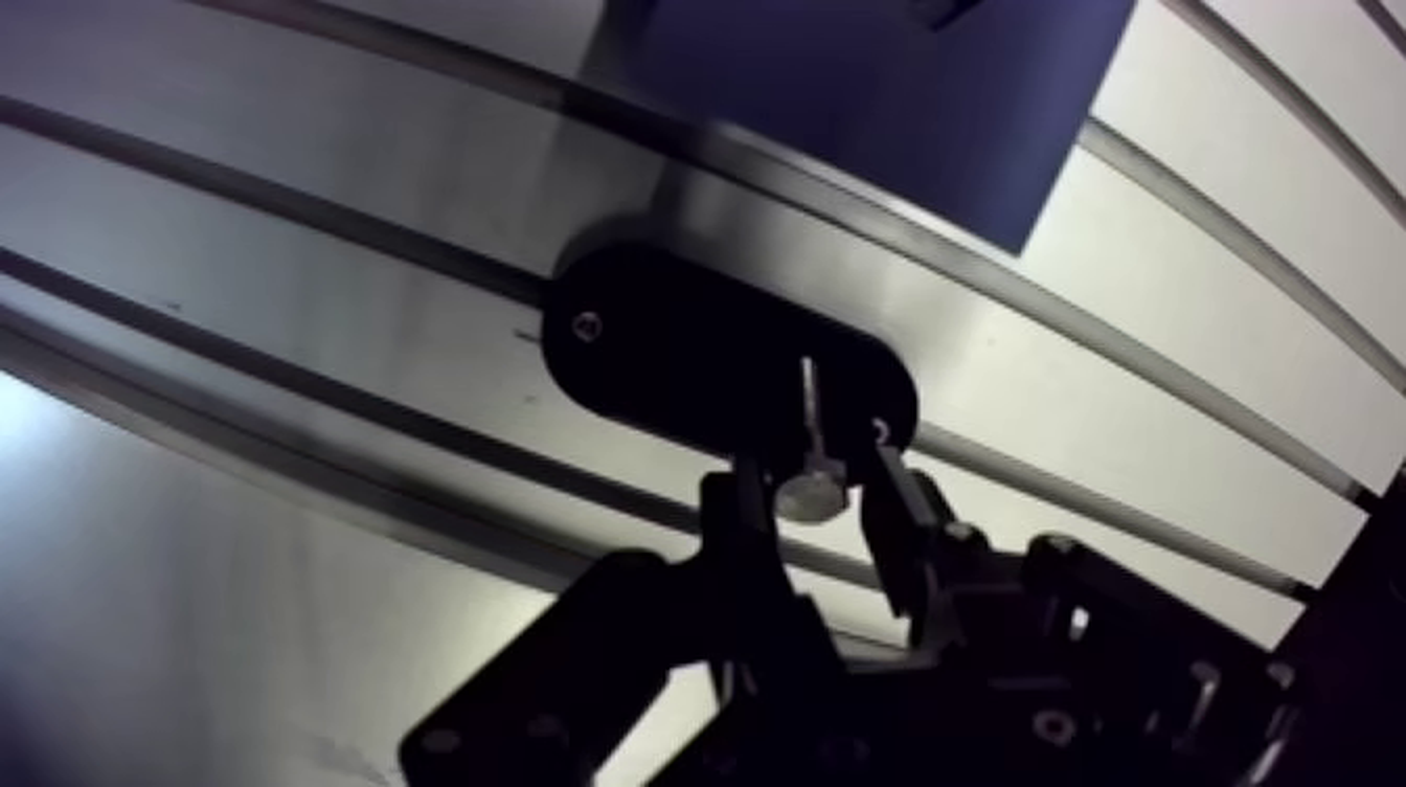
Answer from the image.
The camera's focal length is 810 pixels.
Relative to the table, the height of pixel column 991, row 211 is 7.0 centimeters.
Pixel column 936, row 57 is 7.0 centimeters above the table.
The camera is 19.8 centimeters above the table.
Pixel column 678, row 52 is 7.1 centimeters above the table.
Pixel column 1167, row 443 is 0.0 centimeters above the table.
